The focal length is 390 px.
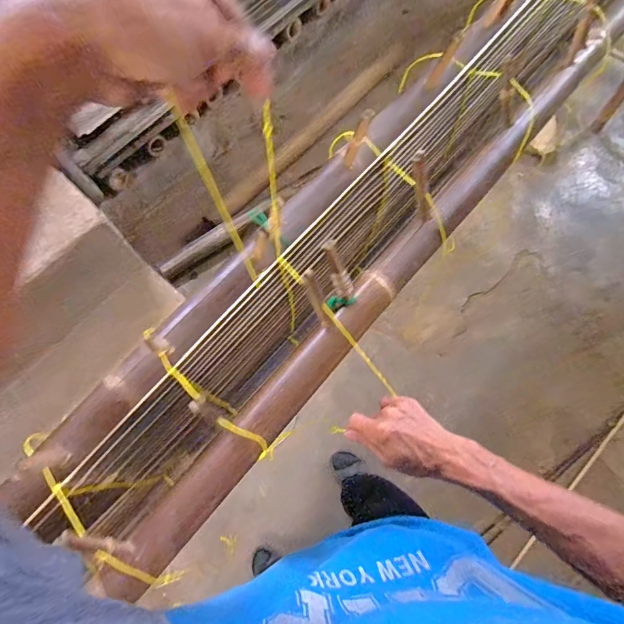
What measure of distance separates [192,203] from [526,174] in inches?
48.68

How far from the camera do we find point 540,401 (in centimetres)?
152.7

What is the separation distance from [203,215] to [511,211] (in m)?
1.173

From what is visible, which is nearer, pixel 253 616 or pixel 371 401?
pixel 253 616

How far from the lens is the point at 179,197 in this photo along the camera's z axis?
140.3 cm

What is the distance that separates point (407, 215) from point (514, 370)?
1301mm

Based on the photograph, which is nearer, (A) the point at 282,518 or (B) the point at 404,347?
(A) the point at 282,518

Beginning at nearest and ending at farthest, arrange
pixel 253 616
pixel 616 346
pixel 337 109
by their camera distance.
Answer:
pixel 253 616 → pixel 616 346 → pixel 337 109

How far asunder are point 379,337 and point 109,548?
1397mm

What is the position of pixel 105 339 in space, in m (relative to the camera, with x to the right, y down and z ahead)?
(-0.530, 0.073, 0.981)

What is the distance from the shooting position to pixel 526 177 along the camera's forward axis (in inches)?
59.88

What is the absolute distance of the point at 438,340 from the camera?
5.332 feet

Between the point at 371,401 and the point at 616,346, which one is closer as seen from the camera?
the point at 371,401

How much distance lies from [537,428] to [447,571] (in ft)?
4.594

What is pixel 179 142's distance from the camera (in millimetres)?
1324

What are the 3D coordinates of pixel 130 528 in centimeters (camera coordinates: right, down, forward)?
(-17.3, 20.6, 35.6)

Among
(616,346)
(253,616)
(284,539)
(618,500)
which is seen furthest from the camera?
(616,346)

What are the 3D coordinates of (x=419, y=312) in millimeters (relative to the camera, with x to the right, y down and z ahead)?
(433, 4, 1613)

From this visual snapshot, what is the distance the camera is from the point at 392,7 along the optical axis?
172.5cm

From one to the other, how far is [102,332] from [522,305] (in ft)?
4.653

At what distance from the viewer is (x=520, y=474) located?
1.203 feet

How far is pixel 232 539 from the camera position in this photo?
3.857 ft

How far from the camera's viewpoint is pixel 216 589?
1.108 m
